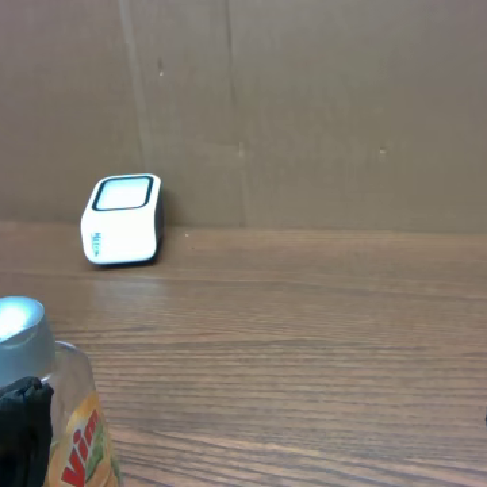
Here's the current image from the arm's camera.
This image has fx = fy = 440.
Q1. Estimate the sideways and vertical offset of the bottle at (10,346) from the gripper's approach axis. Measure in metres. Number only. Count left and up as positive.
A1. [+0.104, -0.036]

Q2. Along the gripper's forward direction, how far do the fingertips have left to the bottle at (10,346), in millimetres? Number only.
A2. 64

